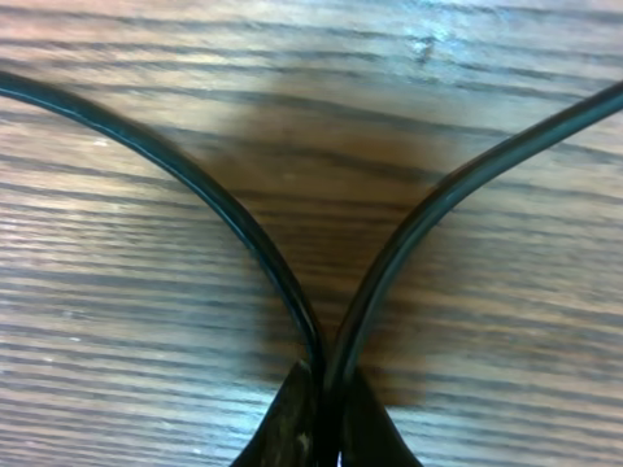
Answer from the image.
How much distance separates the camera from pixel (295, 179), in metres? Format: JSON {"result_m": 0.090}
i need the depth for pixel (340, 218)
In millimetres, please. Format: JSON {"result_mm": 91}
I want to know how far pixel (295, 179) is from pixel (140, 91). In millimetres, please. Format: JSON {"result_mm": 37}
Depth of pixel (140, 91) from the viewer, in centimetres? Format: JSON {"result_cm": 9.0}
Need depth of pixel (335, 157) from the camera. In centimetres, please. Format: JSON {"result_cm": 8.9}
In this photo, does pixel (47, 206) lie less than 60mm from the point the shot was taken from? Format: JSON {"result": false}
